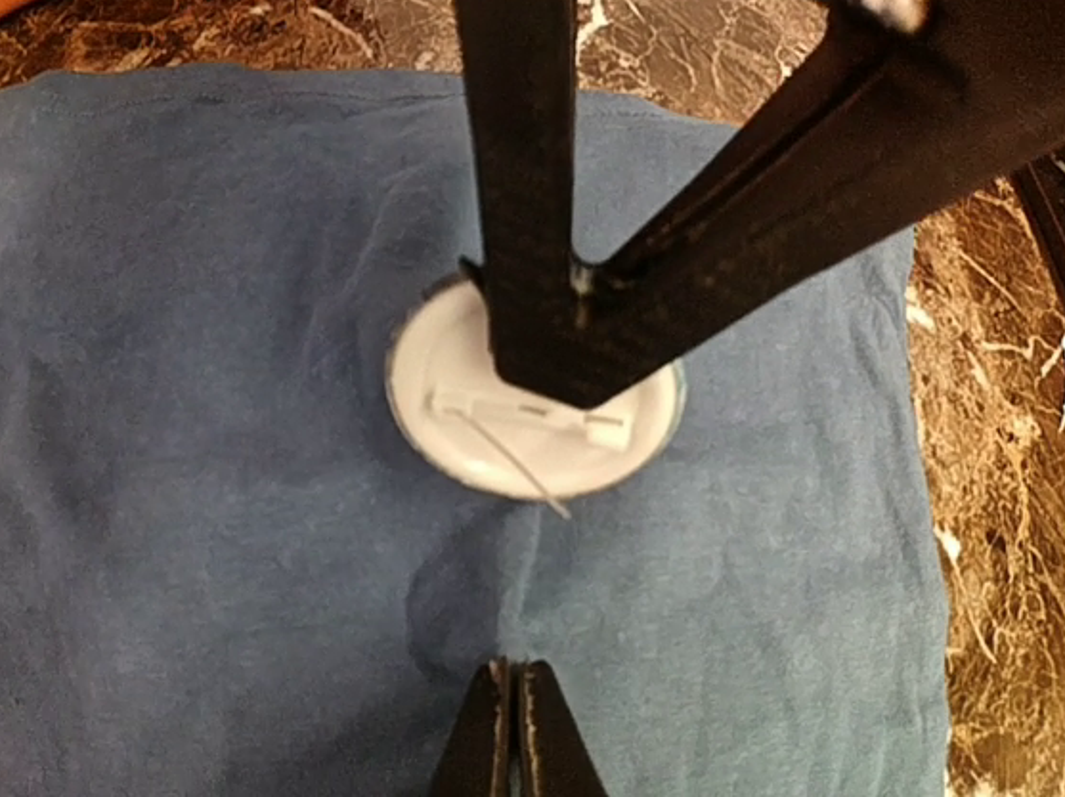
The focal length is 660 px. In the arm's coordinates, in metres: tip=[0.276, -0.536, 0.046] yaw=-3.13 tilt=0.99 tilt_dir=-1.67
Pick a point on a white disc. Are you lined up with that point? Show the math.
White disc: pixel (509, 442)
Spot straight below the gripper: (492, 692)
Error right in the image ≈ -0.003 m
Error up in the image ≈ 0.035 m
Image right, in the arm's axes = (cos(yaw), sin(yaw)) = (cos(-3.13), sin(-3.13)) = (-1.000, -0.012)
Image up, in the arm's axes = (-sin(yaw), cos(yaw)) = (0.012, -1.000)
Move = error right × image right + error up × image up = -0.003 × (-1.000, -0.012) + 0.035 × (0.012, -1.000) = (0.003, -0.035) m
Goal = tip + move = (0.276, -0.536) + (0.003, -0.035) = (0.279, -0.571) m
Distance to move = √(0.003² + (-0.035)²) = 0.035 m
Lined up (within 0.02 m)? 0.035 ≥ 0.02, so no
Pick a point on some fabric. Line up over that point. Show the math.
Fabric: pixel (192, 576)
Spot straight below the gripper: (492, 692)
Error right in the image ≈ -0.059 m
Error up in the image ≈ 0.018 m
Image right, in the arm's axes = (cos(yaw), sin(yaw)) = (cos(-3.13), sin(-3.13)) = (-1.000, -0.012)
Image up, in the arm's axes = (-sin(yaw), cos(yaw)) = (0.012, -1.000)
Move = error right × image right + error up × image up = -0.059 × (-1.000, -0.012) + 0.018 × (0.012, -1.000) = (0.059, -0.017) m
Goal = tip + move = (0.276, -0.536) + (0.059, -0.017) = (0.335, -0.553) m
Distance to move = √(0.059² + (-0.017)²) = 0.061 m
Lined up already (within 0.02 m)? 0.061 ≥ 0.02, so no
